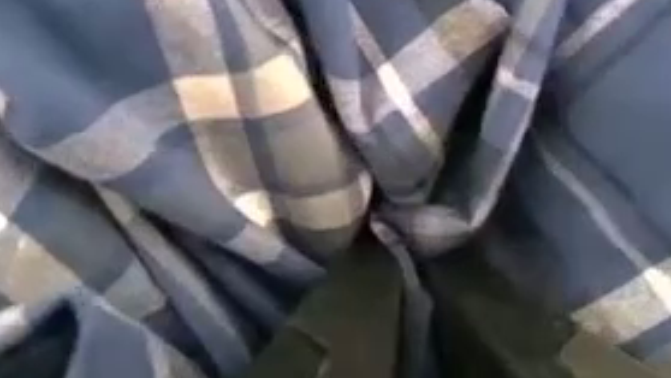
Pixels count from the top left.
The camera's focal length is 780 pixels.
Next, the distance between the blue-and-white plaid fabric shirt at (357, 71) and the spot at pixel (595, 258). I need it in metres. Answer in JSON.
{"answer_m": 0.037}

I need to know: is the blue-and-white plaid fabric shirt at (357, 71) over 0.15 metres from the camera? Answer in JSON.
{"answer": false}

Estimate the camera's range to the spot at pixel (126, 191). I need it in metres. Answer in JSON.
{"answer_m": 0.086}

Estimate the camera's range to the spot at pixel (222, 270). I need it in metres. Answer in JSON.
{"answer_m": 0.095}

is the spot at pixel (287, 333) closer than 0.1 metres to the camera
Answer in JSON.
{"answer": true}

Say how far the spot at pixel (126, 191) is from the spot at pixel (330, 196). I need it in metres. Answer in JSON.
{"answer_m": 0.024}

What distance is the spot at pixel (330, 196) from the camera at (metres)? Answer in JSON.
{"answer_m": 0.093}

